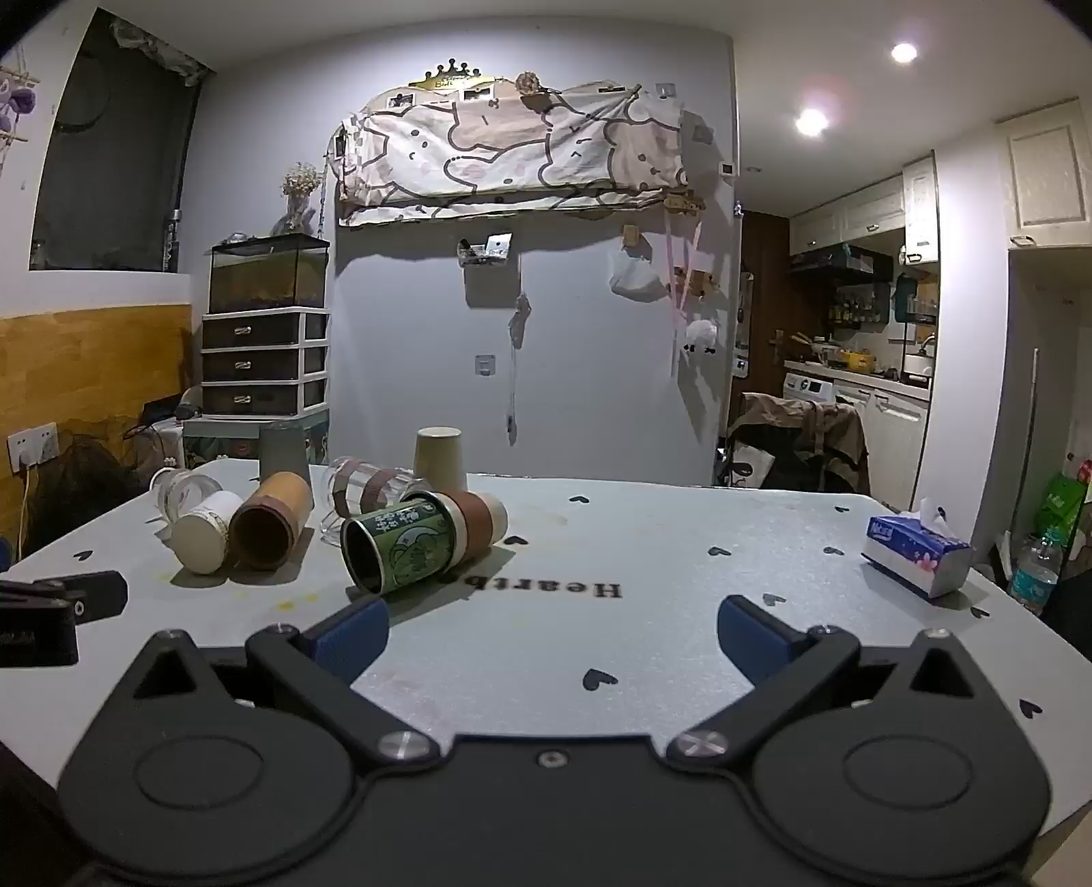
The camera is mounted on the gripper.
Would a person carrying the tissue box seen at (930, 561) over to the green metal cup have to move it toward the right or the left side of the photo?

left

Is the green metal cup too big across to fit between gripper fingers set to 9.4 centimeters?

no

